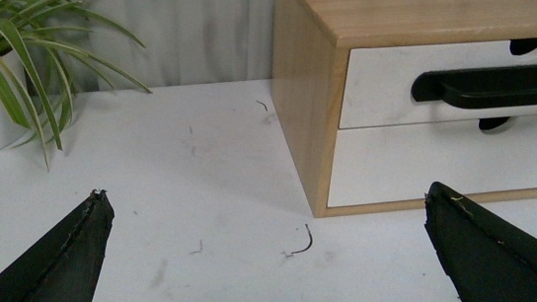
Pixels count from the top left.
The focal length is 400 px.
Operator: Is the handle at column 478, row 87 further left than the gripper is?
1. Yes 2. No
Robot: 2. No
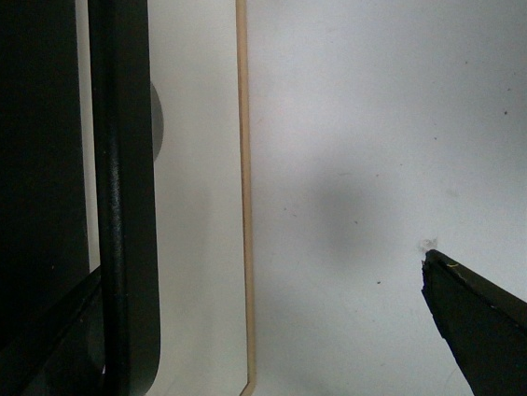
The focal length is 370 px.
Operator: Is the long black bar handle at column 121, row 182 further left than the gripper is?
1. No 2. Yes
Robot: 2. Yes
